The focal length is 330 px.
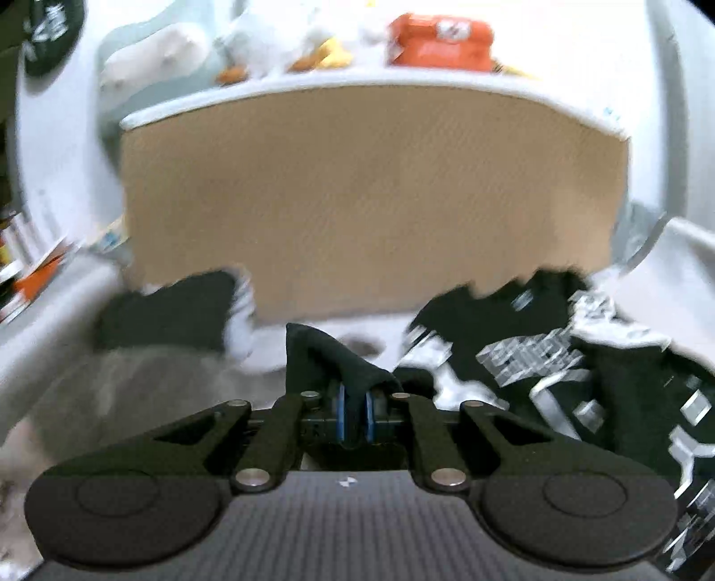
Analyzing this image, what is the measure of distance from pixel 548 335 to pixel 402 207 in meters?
0.31

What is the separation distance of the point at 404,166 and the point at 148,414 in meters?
0.50

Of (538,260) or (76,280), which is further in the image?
(538,260)

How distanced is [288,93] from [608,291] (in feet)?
2.31

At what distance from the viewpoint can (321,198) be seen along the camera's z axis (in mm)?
522

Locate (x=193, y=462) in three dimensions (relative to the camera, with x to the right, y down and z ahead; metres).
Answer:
(-0.036, 0.035, 0.062)

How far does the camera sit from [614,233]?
0.61 m

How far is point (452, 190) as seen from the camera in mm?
541

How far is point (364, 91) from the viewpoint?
1.559ft

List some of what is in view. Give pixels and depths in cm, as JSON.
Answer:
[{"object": "orange package", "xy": [440, 42], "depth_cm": 46.0}, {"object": "white ledge", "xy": [402, 76], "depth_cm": 47.2}]

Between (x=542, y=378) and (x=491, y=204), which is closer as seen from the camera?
(x=542, y=378)

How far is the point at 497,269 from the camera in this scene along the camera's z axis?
0.58 meters

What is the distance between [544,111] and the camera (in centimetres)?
51.2

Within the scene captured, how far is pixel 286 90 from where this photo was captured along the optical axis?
1.506 feet

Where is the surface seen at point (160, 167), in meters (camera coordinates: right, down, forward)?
(-0.338, -0.234, 0.468)

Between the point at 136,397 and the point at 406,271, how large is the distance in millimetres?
450

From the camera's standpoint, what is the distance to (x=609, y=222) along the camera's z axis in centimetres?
60.5
